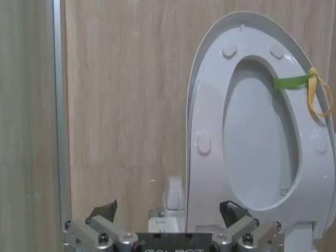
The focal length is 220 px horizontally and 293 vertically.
1. Which object lies further away from the lens, the raised lid at x=258, y=21 or the point at x=305, y=23?
The point at x=305, y=23
2. What is the distance between the camera and the point at x=236, y=65?
~57.1 cm
3. Give me the range from the camera to the point at x=197, y=63.
~56.7 cm
